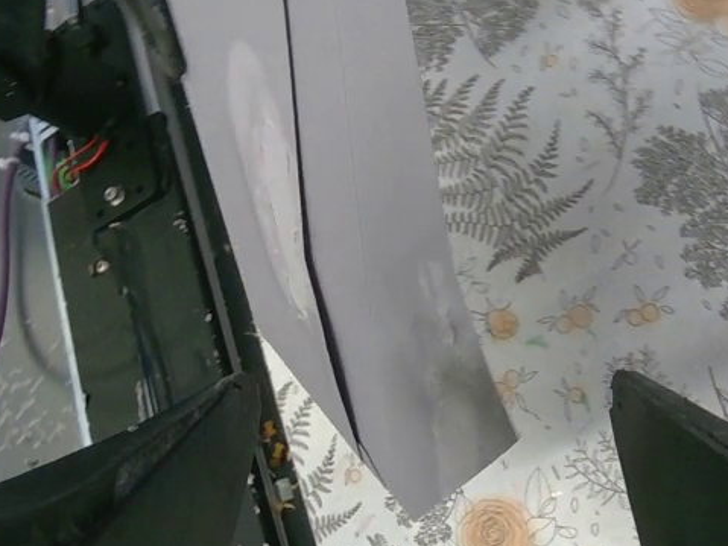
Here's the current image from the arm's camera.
Prompt: camera to point (543, 461) distance pls
Use cm.
Response: 34.2 cm

Prompt: nearer the camera? point (471, 511) or point (20, 130)
Response: Point (471, 511)

Prompt: What's the camera depth reading for point (595, 473), in cm?
Response: 32.8 cm

Prompt: What is the true 3D distance from point (590, 339) to point (543, 461), in cm?
Response: 7.1 cm

Prompt: Order point (707, 344) and point (561, 67) by distance to the camera: which is closest?
Response: Point (707, 344)

Prompt: what's the real distance point (471, 511) to point (20, 130)
Use cm.
Response: 49.9 cm

Prompt: Compute the depth of point (590, 339) in camera coordinates. Use cm.
Response: 34.5 cm

Prompt: Find the distance between point (595, 473) and point (707, 344). Use cm.
Response: 8.9 cm

